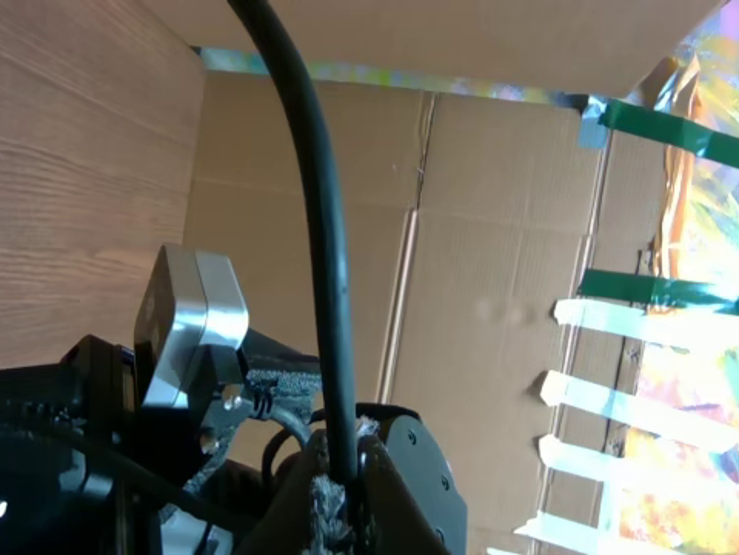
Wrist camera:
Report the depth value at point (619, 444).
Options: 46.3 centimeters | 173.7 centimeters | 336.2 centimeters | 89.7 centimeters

89.7 centimeters

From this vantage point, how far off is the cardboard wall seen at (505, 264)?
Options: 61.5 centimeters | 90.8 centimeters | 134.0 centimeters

90.8 centimeters

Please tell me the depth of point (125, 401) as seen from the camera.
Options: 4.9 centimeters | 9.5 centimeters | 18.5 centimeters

18.5 centimeters

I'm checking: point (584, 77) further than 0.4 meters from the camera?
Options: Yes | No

Yes

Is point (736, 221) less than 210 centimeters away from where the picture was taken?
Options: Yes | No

Yes

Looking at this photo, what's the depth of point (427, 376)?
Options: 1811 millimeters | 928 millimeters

928 millimeters

